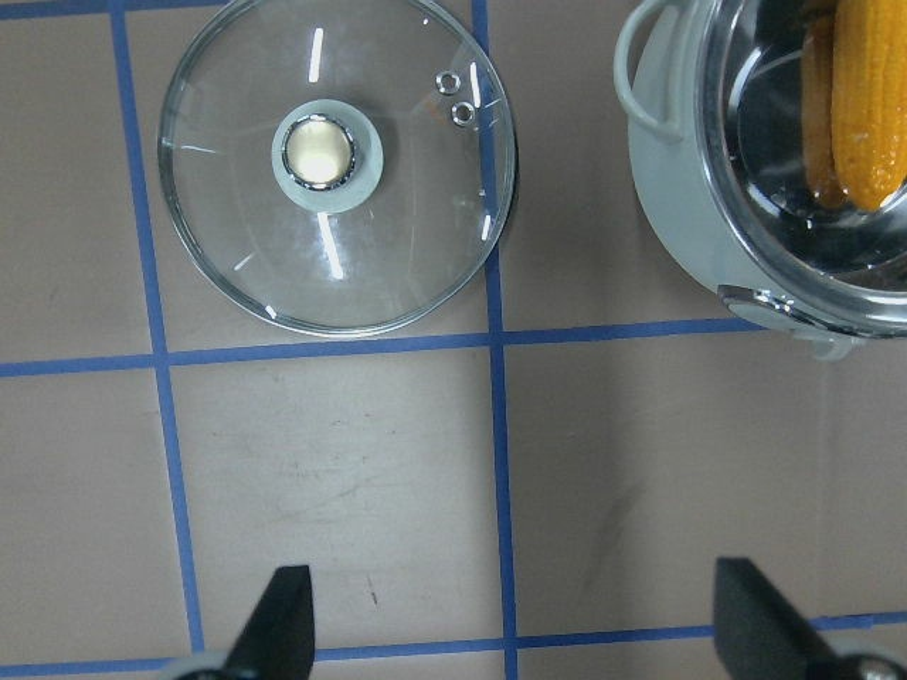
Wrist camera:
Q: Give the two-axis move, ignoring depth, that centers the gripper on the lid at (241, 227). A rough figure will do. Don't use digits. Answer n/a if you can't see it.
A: Six inches left / four inches up
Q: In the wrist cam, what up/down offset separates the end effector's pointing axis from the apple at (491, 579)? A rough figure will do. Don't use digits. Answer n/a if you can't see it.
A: n/a
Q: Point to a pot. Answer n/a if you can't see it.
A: (679, 186)
